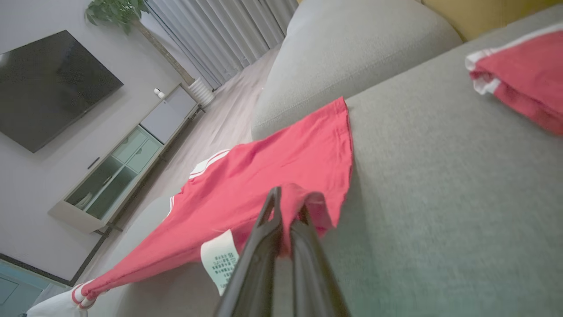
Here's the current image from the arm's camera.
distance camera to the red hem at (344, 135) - 267 mm
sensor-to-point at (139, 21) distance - 2772 mm
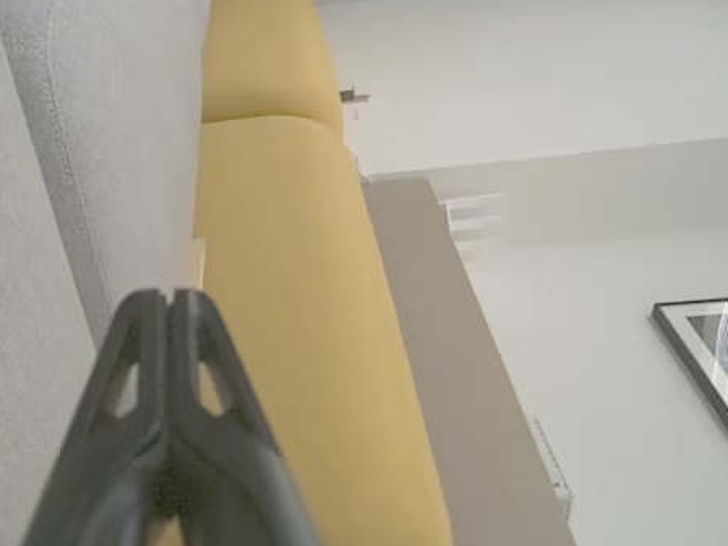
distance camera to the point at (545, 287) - 2208 mm
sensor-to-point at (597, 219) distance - 2328 mm
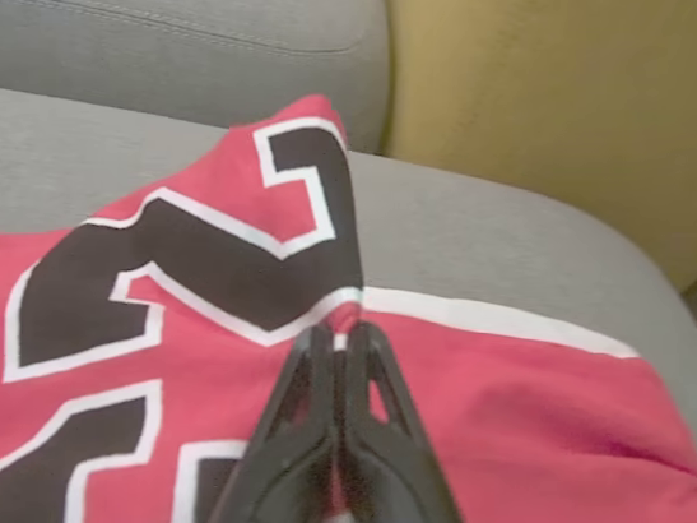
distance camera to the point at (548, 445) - 215 mm
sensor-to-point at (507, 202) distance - 403 mm
